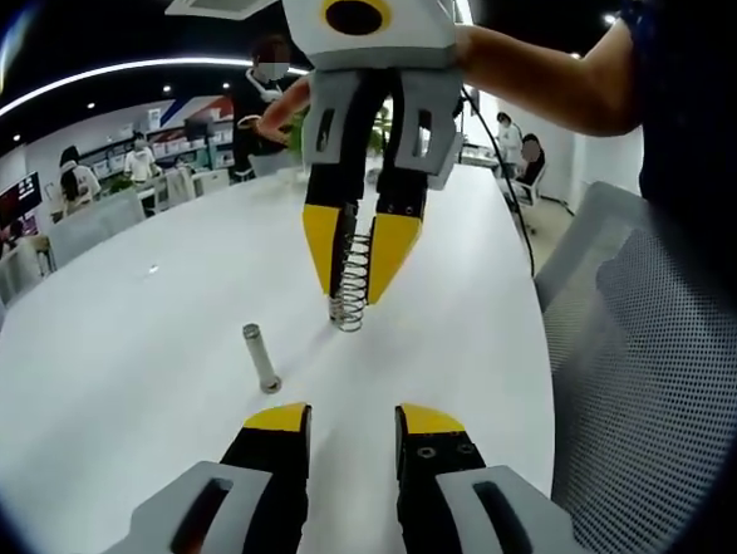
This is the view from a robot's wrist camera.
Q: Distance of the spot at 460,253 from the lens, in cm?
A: About 38.3 centimeters
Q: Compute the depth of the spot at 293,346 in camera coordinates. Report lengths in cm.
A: About 22.1 centimeters
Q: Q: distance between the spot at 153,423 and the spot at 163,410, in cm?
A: About 1.6 centimeters
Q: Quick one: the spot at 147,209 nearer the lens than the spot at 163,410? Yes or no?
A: No
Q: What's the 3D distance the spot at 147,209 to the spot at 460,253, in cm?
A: About 298.2 centimeters
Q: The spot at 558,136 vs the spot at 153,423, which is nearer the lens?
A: The spot at 153,423
